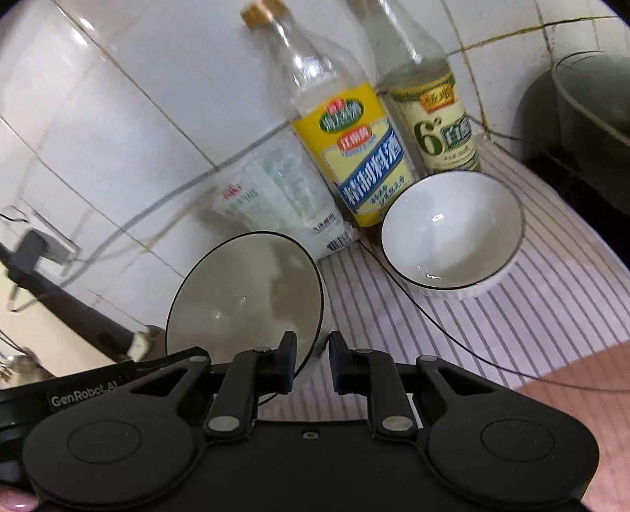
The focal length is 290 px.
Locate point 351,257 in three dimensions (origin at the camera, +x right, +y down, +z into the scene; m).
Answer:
(0.044, -0.017, 0.320)

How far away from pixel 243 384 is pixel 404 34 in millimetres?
264

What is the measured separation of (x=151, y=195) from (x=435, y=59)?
0.320 metres

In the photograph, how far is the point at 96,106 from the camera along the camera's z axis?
0.203 meters

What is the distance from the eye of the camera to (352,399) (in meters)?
0.229

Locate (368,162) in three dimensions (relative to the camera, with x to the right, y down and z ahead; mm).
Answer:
(50, -95, 236)

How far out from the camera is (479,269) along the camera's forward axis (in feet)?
0.744

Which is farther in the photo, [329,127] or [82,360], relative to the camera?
[82,360]

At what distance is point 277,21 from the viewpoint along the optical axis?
159 mm

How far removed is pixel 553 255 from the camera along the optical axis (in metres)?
0.190

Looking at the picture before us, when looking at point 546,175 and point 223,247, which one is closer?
point 223,247

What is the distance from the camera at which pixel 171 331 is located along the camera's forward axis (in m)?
0.174

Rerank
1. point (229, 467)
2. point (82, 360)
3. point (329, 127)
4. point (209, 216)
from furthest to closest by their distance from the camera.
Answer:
point (82, 360) → point (209, 216) → point (329, 127) → point (229, 467)

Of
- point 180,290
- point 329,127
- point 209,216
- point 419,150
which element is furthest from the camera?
point 209,216

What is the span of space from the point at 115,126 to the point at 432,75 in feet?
0.995

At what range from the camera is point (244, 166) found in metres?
0.284

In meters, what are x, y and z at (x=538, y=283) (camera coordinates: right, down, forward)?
(0.189, 0.009, 0.189)

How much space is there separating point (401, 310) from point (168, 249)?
0.957 ft

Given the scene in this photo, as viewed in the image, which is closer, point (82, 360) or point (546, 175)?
point (546, 175)

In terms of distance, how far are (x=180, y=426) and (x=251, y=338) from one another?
5.50 inches

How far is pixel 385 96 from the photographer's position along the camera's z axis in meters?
0.246

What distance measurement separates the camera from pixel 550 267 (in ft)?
0.616

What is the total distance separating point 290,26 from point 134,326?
0.501 m
